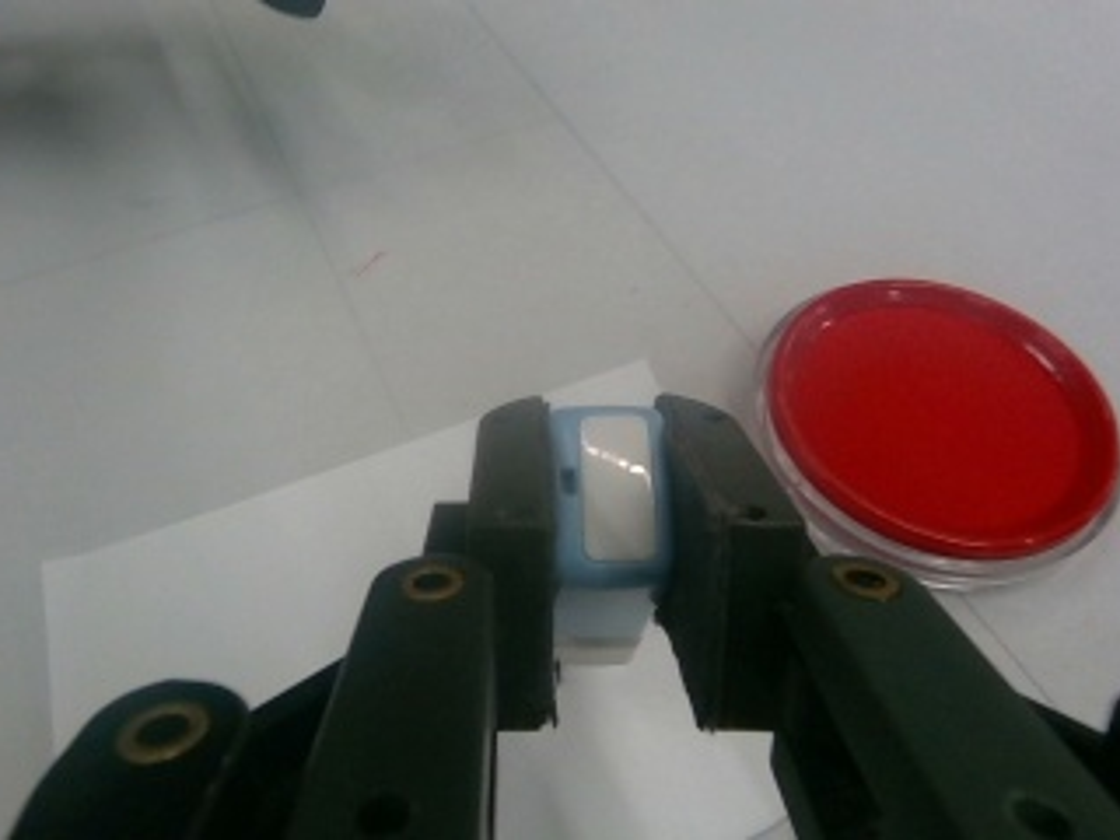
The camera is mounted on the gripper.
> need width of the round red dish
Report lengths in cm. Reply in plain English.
Roughly 7.4 centimeters.
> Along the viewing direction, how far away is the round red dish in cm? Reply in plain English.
Approximately 17.2 centimeters.
